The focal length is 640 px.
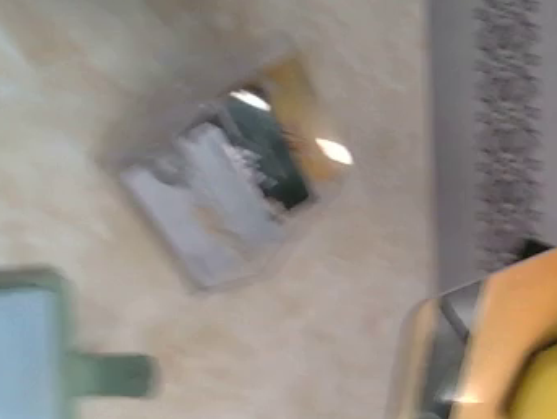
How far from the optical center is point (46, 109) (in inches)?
12.52

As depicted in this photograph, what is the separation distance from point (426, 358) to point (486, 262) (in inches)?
27.46

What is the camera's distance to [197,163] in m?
0.35

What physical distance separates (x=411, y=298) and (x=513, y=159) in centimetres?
21.3

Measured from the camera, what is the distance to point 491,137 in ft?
2.47

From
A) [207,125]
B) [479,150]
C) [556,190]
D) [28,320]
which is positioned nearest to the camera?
[28,320]

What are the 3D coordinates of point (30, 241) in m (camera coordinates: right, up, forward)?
(-0.114, -0.015, 0.307)

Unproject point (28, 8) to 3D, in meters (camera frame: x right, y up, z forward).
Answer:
(-0.113, 0.090, 0.314)

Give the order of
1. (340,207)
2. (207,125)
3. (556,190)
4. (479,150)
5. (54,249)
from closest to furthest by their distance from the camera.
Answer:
(54,249) → (207,125) → (340,207) → (556,190) → (479,150)

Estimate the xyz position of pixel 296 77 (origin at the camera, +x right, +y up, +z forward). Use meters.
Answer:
(0.011, 0.076, 0.384)

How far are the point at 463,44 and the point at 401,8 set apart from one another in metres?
0.14

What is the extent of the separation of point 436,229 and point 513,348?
63.9 cm

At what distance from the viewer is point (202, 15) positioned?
412 mm

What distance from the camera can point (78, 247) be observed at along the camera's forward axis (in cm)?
32.9

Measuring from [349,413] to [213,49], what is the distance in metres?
0.33

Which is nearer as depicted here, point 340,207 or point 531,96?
point 340,207

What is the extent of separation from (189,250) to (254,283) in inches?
3.19

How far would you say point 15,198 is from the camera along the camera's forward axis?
11.89 inches

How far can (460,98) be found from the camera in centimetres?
77.2

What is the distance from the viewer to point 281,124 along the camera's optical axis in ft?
1.25

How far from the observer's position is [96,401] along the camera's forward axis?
1.085ft

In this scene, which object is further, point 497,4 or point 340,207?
point 497,4

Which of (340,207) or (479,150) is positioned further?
(479,150)
